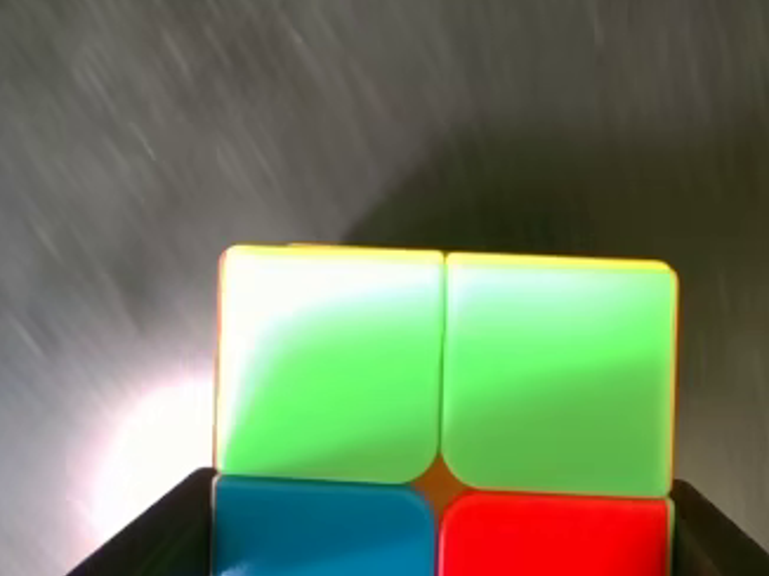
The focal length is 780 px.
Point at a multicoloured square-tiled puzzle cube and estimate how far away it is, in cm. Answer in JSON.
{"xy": [447, 423], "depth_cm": 8.3}
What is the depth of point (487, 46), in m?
0.141
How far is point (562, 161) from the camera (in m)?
0.140
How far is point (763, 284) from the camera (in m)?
0.137
